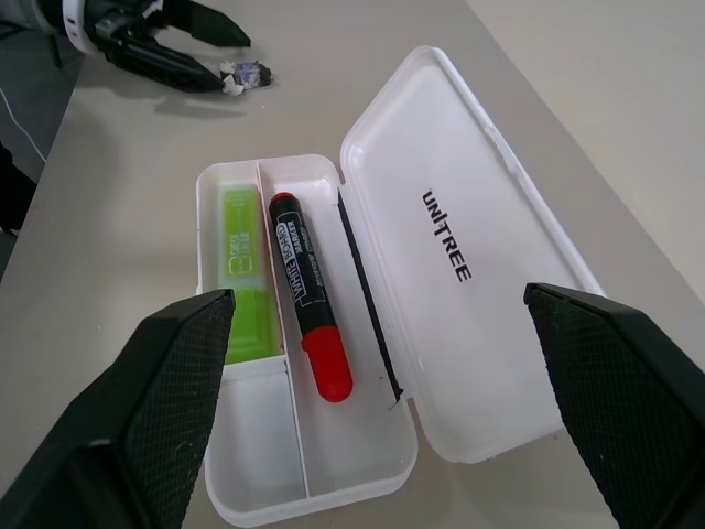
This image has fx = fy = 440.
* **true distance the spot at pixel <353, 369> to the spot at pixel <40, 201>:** 22.5 cm.
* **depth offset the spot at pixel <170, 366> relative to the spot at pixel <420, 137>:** -15.9 cm.
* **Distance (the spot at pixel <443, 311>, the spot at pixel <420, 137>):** 9.3 cm.
